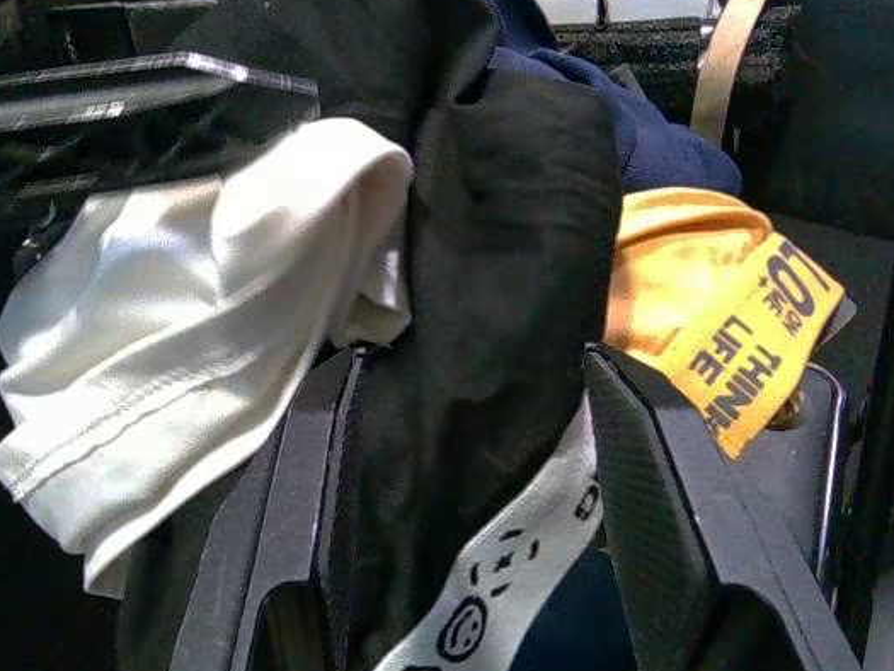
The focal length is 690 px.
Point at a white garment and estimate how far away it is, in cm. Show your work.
Pixel: (159, 339)
Edges: (8, 488), (382, 137)
Apparent size = √((382 − 8)² + (488 − 137)²) = 513 px
Actual size ≈ 11.8 cm
Distance = focal length × actual size ÷ apparent size = 690 × 11.8 ÷ 513 = 15.9 cm
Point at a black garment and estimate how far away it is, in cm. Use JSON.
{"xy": [348, 5], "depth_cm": 17.8}
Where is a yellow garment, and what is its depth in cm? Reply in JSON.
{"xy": [719, 303], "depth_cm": 20.3}
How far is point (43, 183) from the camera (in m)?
0.138
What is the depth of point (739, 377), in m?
0.188
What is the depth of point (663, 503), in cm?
7.8
